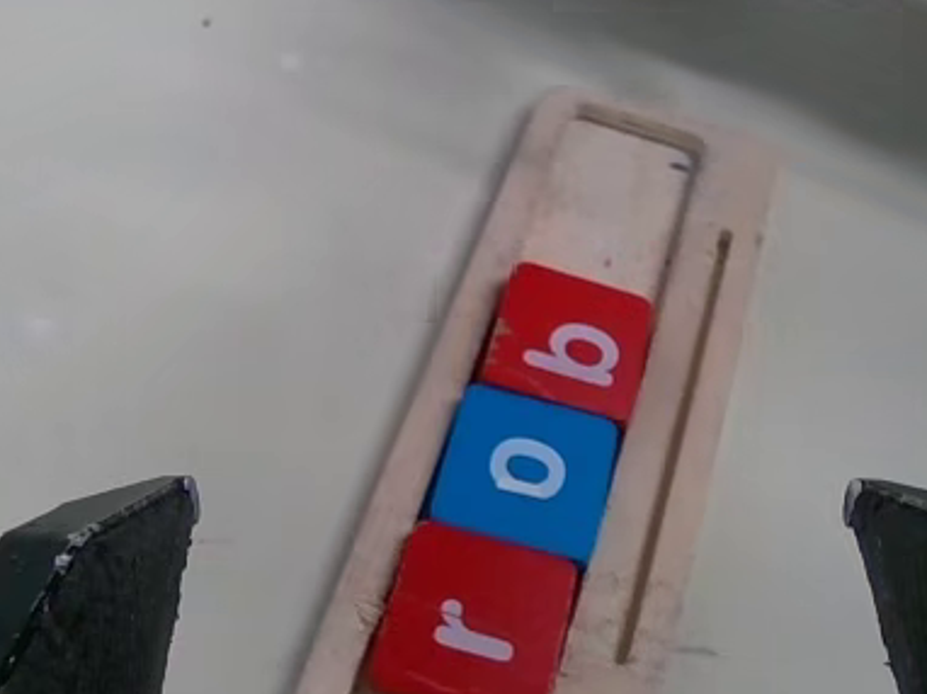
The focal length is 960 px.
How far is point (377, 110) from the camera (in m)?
0.218
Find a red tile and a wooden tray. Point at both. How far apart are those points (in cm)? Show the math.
Red tile: pixel (471, 634), depth ≈ 15.7 cm
Wooden tray: pixel (639, 202), depth ≈ 21.1 cm
Gap in the image plane ≈ 9.3 cm
Depth gap = 21.1 − 15.7 = 5.4 cm
Distance = √(gap in the image plane² + depth gap²) = √(9.3² + 5.4²) = 10.8 cm
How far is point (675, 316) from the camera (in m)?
0.196
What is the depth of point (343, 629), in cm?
15.7
